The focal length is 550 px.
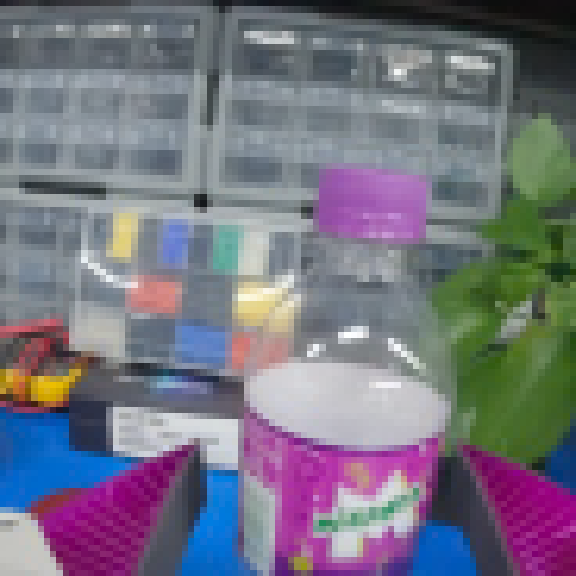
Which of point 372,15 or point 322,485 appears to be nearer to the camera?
point 322,485

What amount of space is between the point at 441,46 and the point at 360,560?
0.46 meters

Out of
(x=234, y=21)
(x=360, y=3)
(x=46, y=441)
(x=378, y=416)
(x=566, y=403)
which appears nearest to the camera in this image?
(x=378, y=416)

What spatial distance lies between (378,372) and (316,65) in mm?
401

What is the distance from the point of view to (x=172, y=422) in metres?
0.40

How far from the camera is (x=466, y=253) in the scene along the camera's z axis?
1.658 feet

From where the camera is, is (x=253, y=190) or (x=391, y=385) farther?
(x=253, y=190)

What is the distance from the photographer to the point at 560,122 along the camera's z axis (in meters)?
0.63

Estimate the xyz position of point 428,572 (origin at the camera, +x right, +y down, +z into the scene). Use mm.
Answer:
(86, 185, 309)

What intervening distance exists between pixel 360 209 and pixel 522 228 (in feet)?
0.72

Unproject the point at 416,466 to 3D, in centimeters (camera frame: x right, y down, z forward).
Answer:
(3.3, 4.8, 13.7)

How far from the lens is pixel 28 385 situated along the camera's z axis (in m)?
0.44

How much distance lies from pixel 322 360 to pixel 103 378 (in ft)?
1.14

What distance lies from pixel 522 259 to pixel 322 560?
0.31 m

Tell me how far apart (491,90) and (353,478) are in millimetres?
444

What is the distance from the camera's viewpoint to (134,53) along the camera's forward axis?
0.47 metres

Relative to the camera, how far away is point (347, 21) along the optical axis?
456 mm

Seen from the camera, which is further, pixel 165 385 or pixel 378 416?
pixel 165 385

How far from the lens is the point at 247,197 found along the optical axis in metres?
0.49

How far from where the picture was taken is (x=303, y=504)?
13.6 centimetres

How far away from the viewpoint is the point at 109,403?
0.40m

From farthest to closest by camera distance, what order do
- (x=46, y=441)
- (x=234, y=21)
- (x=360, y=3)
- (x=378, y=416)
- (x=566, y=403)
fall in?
(x=360, y=3) > (x=234, y=21) > (x=46, y=441) > (x=566, y=403) > (x=378, y=416)

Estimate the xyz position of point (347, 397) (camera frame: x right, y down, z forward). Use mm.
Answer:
(14, 27, 130)
